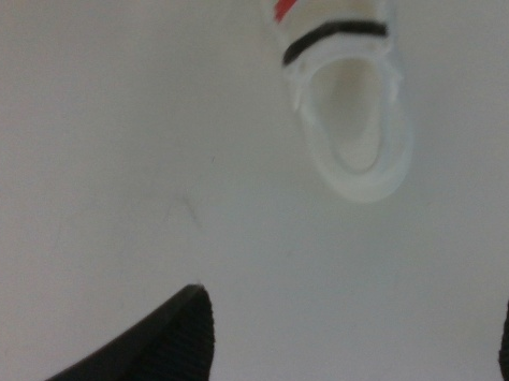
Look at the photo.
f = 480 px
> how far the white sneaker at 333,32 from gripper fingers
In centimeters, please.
10.7
